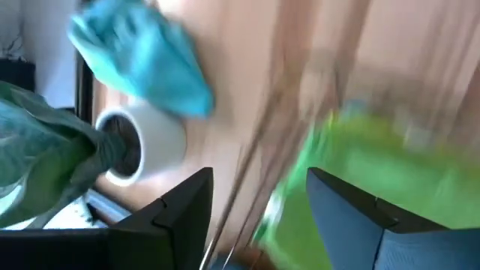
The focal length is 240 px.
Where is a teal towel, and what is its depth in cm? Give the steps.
Pixel: (133, 45)
Edge pixels: (128, 94), (163, 17)
Size in the image = sqrt((163 - 128)**2 + (94 - 17)**2) = 85 px
Real size ~ 10.7 cm
Depth = focal length * real size / size in the image = 240 * 10.7 / 85 = 30.2 cm
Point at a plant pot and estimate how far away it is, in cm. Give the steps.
Pixel: (151, 130)
Edge pixels: (134, 104), (150, 176)
Size in the image = sqrt((150 - 134)**2 + (176 - 104)**2) = 74 px
Real size ~ 9.1 cm
Depth = focal length * real size / size in the image = 240 * 9.1 / 74 = 29.5 cm
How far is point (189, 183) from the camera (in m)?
0.09
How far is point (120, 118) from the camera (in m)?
0.30
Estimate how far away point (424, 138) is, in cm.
21.1
